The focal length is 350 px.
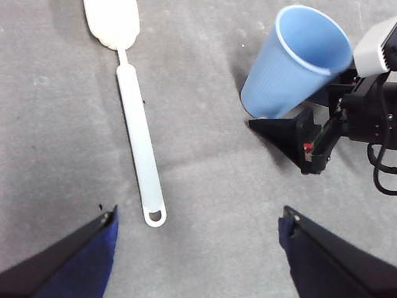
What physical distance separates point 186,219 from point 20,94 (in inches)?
7.56

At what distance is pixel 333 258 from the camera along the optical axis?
0.092 m

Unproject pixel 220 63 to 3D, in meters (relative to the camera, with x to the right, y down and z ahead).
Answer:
(0.027, -0.105, 0.429)

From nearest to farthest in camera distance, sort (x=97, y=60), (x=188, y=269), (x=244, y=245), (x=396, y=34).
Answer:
(x=396, y=34) → (x=188, y=269) → (x=244, y=245) → (x=97, y=60)

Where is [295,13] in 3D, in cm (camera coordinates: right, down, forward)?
(9.4, -13.2, 34.2)

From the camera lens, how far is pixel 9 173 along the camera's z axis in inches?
11.46

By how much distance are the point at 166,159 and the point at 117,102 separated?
78mm

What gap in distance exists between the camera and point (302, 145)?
13.17 inches

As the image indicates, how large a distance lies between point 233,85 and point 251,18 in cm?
12.9

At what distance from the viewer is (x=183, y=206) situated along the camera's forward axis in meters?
0.324

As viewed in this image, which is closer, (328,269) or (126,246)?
(328,269)

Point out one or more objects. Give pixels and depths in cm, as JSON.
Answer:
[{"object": "brush", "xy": [137, 139], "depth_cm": 32.3}, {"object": "cup", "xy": [294, 61], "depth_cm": 31.0}]

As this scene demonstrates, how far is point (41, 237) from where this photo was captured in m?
0.275

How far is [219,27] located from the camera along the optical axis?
46.0 centimetres

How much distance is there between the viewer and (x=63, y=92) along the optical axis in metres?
0.343

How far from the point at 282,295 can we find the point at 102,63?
288 millimetres

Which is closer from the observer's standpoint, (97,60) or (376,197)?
(97,60)

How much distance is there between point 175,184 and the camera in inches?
13.08
